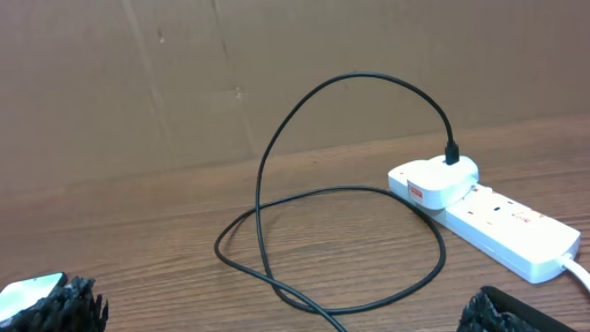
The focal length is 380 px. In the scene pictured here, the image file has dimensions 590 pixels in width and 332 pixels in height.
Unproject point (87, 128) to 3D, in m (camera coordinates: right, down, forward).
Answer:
(-0.380, -0.068, 0.677)

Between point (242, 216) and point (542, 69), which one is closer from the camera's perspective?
point (242, 216)

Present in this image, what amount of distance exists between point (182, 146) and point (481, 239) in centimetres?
50.7

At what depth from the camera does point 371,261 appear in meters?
0.372

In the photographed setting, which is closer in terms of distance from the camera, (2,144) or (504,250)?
(504,250)

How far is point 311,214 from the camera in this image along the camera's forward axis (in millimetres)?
466

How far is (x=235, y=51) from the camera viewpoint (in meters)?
0.594

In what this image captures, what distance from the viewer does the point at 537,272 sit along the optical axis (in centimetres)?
30.4

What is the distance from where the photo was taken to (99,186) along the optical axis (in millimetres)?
695

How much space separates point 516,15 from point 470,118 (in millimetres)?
158

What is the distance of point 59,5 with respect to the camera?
1.942ft

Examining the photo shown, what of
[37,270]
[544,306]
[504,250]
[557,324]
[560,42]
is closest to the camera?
[557,324]

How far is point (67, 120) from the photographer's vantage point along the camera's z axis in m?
0.674

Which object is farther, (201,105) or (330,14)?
(201,105)

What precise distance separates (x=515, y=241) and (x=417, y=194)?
3.93 inches

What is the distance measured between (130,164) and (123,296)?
0.356 m

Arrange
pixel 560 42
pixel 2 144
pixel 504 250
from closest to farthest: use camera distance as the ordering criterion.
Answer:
1. pixel 504 250
2. pixel 560 42
3. pixel 2 144

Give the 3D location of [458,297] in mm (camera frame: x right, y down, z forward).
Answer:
(136, 110, 312)

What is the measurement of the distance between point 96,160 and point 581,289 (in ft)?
2.413

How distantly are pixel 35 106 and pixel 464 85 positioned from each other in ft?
2.429

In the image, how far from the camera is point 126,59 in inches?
24.31

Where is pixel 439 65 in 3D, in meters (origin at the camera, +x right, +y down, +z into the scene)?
(0.221, -0.154, 0.572)

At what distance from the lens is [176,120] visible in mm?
653
